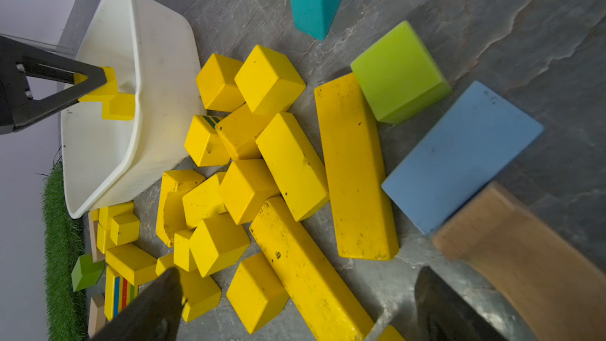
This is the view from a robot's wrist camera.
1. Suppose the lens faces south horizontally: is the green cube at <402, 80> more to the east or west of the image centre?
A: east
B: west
B
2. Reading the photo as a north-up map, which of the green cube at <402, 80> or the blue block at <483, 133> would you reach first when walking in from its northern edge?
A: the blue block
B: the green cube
B
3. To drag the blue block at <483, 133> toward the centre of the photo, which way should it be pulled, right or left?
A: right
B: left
B
